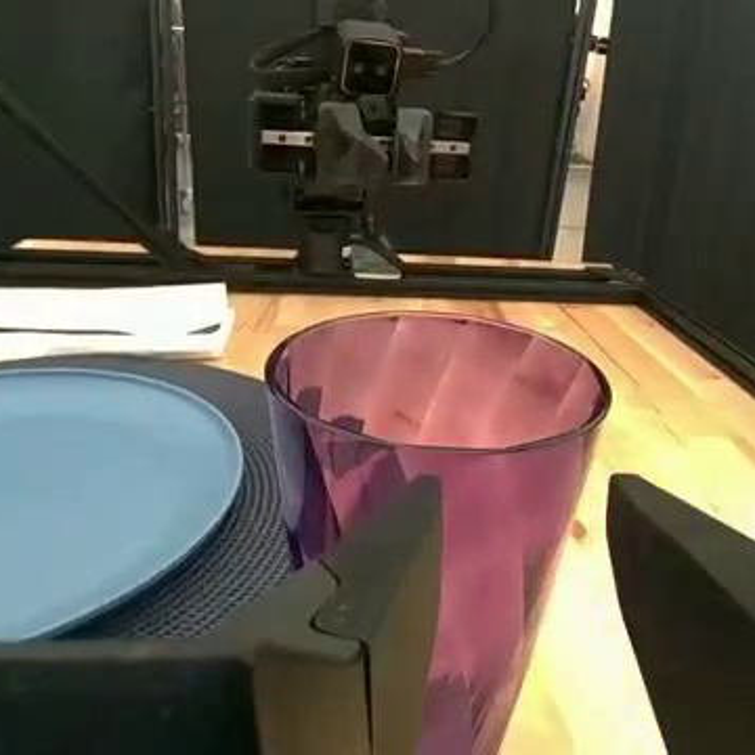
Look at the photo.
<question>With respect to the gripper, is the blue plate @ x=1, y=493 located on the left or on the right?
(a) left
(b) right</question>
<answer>a</answer>
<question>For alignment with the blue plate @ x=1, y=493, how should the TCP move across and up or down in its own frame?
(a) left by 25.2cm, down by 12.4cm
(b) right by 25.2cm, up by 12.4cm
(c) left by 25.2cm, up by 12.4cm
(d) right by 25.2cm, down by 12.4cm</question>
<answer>a</answer>
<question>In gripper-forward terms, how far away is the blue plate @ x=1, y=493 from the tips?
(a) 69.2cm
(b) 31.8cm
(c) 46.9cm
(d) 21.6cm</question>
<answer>d</answer>
